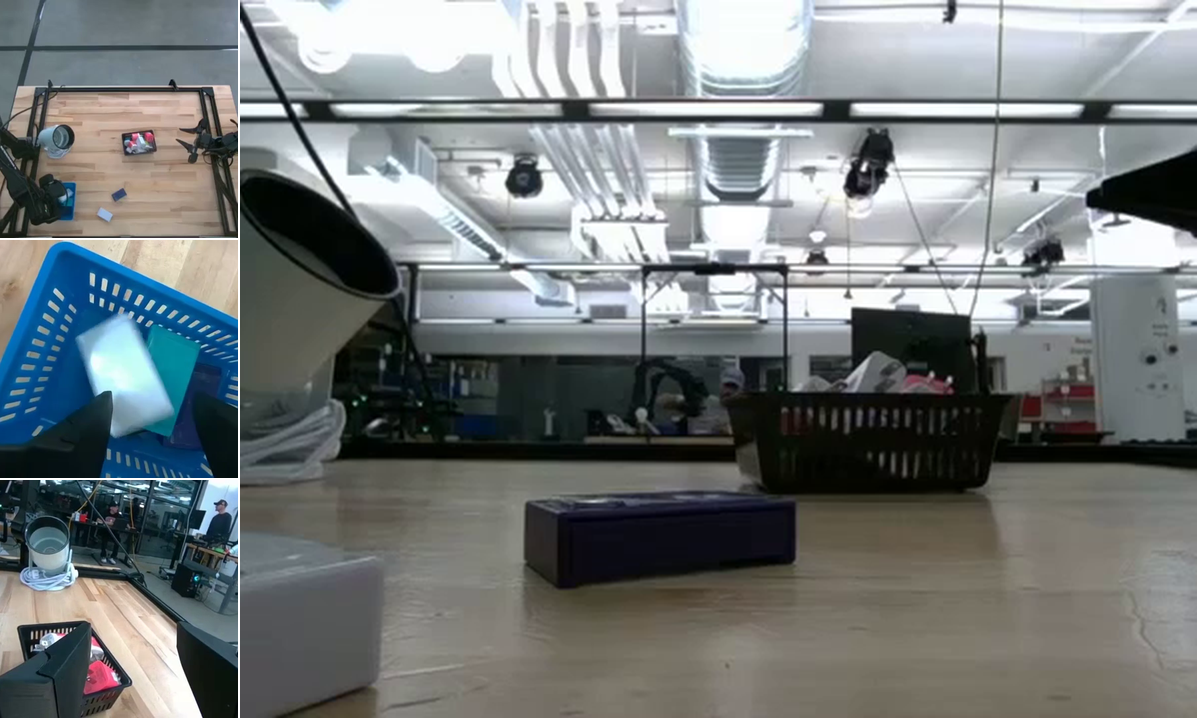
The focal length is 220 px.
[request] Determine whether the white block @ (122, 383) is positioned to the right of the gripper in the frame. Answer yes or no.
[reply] No
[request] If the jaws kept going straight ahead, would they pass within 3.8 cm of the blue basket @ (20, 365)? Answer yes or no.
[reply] No
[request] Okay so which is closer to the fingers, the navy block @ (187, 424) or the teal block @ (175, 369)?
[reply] teal block
